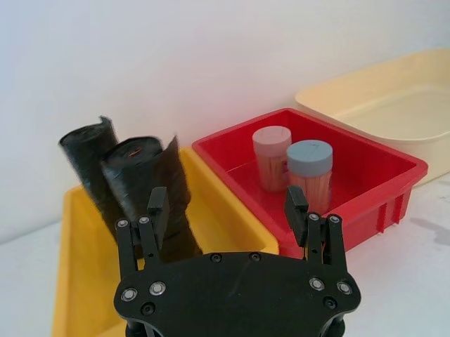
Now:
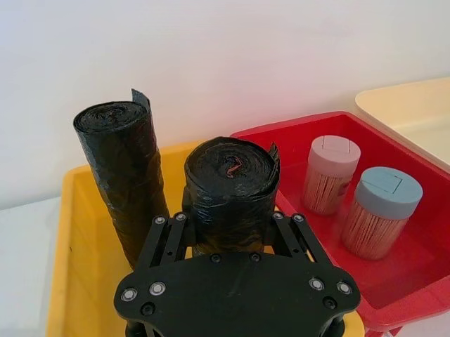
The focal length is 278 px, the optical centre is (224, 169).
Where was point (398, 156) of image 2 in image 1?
[328, 133]
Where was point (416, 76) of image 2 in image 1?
[346, 69]
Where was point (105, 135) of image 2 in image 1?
[80, 145]
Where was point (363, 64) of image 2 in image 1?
[296, 67]
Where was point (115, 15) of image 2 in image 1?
[84, 67]
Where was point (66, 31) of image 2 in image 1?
[49, 86]
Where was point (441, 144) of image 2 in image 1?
[380, 120]
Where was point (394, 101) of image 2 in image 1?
[332, 92]
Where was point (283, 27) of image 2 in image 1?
[218, 52]
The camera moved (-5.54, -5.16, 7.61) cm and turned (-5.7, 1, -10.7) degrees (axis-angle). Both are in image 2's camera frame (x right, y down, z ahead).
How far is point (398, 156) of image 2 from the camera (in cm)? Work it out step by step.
In image 1: (328, 133)
Lens distortion: small
Without the rotation = (328, 133) rotated by (5.7, -1, 10.7) degrees = (331, 125)
Disparity in x = 331 - 398 = -67 px
Pixels from centre = 331 - 224 = 107 px
Depth = (focal length * move right - pixels from centre * move ahead) / disparity = (278 * (-5.54) - 107 * 7.61) / (-67) = (-1540.12 - 814.27) / (-67) = -2354.39 / (-67) = 35.1 cm
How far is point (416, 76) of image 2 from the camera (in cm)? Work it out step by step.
In image 1: (346, 69)
Lens distortion: small
Without the rotation = (346, 69) rotated by (5.7, -1, 10.7) degrees = (364, 63)
Disparity in x = 364 - 416 = -52 px
Pixels from centre = 364 - 224 = 140 px
Depth = (focal length * move right - pixels from centre * move ahead) / disparity = (278 * (-5.54) - 140 * 7.61) / (-52) = (-1540.12 - 1065.4) / (-52) = -2605.52 / (-52) = 50.1 cm
